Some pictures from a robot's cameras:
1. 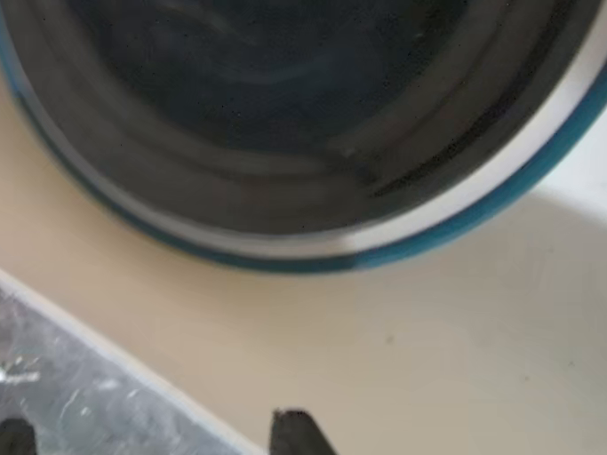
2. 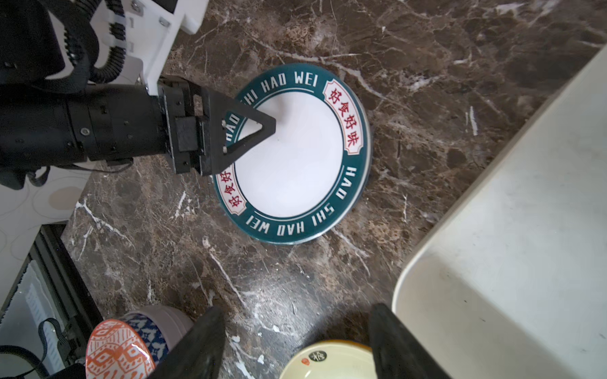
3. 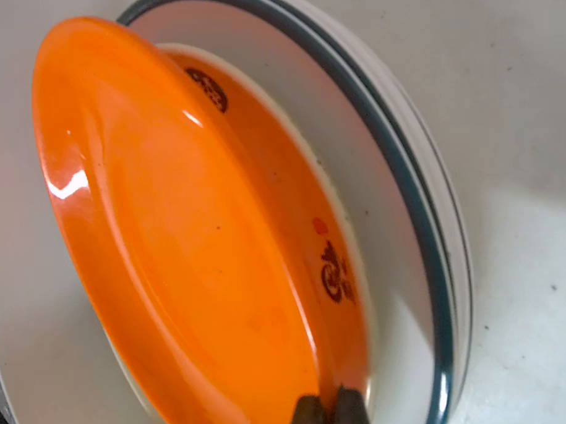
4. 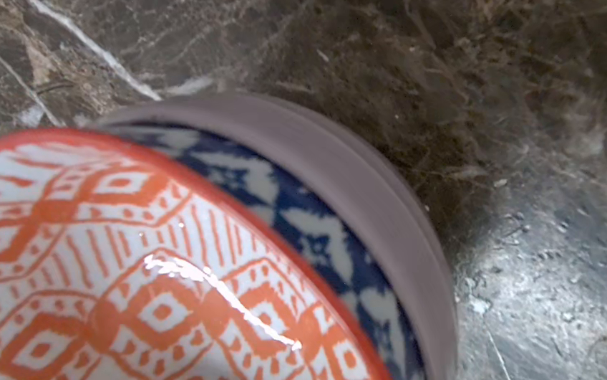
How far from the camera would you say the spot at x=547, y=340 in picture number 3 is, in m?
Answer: Seen from the camera, the spot at x=547, y=340 in picture number 3 lies at a depth of 0.112 m.
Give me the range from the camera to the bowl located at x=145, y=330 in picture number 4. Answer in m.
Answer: The scene depth at the bowl located at x=145, y=330 in picture number 4 is 0.163 m.
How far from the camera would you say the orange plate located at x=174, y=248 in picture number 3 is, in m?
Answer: The orange plate located at x=174, y=248 in picture number 3 appears at a camera distance of 0.160 m.
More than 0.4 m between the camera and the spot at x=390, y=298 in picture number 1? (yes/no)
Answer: no
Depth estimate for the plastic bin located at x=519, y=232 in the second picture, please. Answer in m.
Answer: The plastic bin located at x=519, y=232 in the second picture appears at a camera distance of 0.194 m.
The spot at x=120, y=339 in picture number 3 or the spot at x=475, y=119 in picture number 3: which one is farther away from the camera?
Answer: Of the spot at x=120, y=339 in picture number 3 and the spot at x=475, y=119 in picture number 3, the more remote from the camera is the spot at x=120, y=339 in picture number 3.
